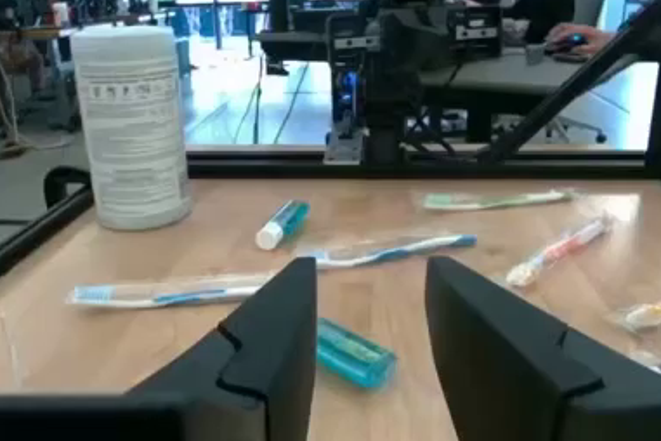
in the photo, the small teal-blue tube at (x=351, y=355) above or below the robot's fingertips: below
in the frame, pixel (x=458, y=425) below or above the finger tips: below
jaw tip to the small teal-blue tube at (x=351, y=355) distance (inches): 11
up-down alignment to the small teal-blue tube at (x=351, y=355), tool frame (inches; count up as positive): -7
